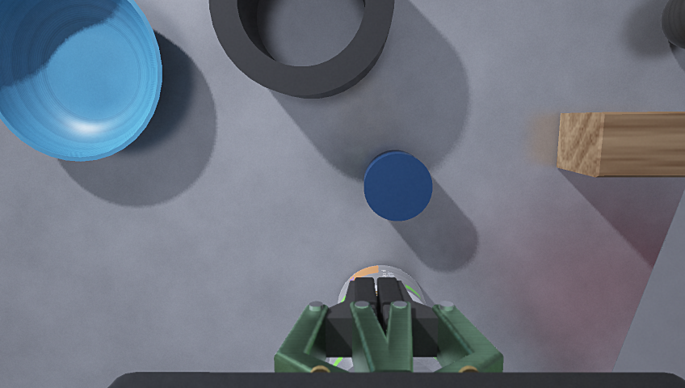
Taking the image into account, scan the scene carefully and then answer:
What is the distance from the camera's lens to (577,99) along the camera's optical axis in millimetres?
300

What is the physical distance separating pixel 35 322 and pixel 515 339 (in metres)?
0.384

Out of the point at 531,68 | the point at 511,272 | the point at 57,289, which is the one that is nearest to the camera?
the point at 531,68

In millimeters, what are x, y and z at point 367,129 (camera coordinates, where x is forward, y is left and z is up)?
(311, -18, 46)

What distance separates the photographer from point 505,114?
0.999 ft

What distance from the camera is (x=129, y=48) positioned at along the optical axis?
12.04 inches

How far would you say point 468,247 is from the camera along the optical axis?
0.322 m

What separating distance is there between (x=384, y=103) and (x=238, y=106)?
0.105 meters

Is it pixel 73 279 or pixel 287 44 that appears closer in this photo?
pixel 287 44

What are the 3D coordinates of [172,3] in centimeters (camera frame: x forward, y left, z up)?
(30.3, 11.9, 13.4)

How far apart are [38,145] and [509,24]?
0.334 meters

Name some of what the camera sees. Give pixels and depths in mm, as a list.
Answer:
- block (623,144): 250 mm
- bowl (77,75): 311 mm
- cylinder (397,185): 283 mm

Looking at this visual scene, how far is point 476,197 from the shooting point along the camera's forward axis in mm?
316

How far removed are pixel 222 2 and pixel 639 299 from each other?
357 mm

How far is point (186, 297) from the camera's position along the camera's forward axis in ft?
1.118

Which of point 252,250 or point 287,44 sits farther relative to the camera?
point 252,250

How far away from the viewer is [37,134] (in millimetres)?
303

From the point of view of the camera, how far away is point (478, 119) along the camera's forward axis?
306 mm
